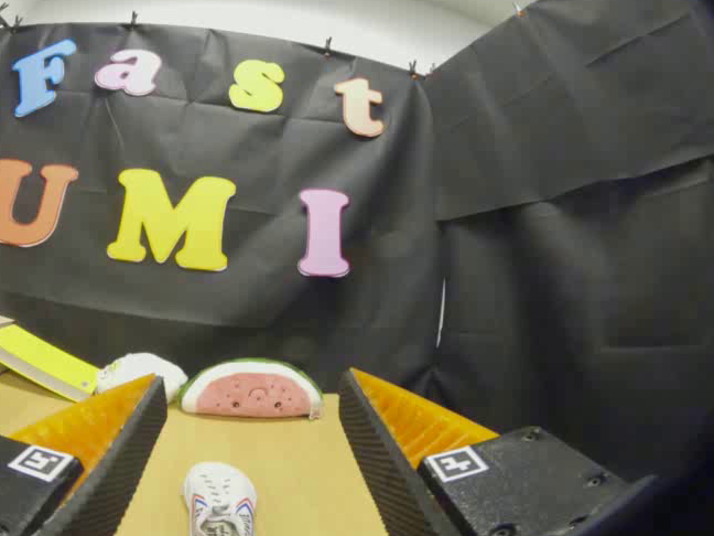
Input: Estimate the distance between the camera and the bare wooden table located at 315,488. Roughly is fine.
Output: about 40 centimetres
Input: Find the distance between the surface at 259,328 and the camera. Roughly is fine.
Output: about 101 centimetres
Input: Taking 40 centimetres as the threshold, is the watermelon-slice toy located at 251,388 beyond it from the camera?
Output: yes
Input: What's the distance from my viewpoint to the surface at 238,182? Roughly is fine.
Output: about 104 centimetres
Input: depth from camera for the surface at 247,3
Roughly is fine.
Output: about 122 centimetres
